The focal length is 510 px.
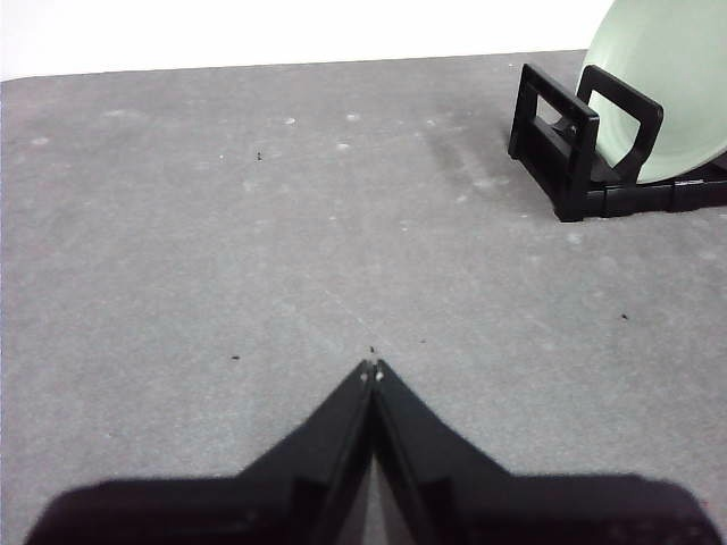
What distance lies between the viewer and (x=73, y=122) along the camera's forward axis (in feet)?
1.707

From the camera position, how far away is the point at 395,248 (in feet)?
1.139

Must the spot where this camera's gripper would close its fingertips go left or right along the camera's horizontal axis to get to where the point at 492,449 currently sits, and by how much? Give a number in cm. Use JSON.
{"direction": "right", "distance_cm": 5.2}

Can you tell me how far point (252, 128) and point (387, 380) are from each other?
17.29 inches

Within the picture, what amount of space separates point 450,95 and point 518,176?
0.193m

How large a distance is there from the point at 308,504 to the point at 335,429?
3.1 cm

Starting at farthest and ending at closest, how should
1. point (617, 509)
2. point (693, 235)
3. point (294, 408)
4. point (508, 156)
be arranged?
point (508, 156) → point (693, 235) → point (294, 408) → point (617, 509)

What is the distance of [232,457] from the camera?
0.737 feet

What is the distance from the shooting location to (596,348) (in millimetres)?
272

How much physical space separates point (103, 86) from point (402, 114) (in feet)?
1.159

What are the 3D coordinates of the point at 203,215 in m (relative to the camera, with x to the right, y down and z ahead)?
(-0.123, -0.043, 0.379)

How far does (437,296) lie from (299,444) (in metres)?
0.226

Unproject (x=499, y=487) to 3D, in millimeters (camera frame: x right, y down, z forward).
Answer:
(14, 23, 56)

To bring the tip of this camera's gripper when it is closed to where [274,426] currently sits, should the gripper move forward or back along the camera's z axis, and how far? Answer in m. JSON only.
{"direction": "forward", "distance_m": 0.113}

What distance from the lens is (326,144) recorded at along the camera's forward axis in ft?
1.564

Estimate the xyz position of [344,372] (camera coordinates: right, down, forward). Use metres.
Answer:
(-0.014, 0.051, 0.261)

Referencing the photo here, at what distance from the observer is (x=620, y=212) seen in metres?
0.379

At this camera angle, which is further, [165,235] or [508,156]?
[508,156]

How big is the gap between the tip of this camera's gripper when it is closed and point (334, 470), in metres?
0.044

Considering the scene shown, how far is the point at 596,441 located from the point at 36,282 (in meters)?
0.326

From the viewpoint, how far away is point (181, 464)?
0.222 metres

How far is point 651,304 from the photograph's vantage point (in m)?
0.299

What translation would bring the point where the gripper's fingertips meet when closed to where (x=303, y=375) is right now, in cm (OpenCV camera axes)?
(-3.5, 2.2, 13.7)

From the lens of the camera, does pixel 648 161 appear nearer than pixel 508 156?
Yes

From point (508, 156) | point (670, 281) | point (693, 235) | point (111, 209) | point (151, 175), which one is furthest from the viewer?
point (508, 156)

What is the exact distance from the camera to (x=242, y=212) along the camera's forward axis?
0.382m
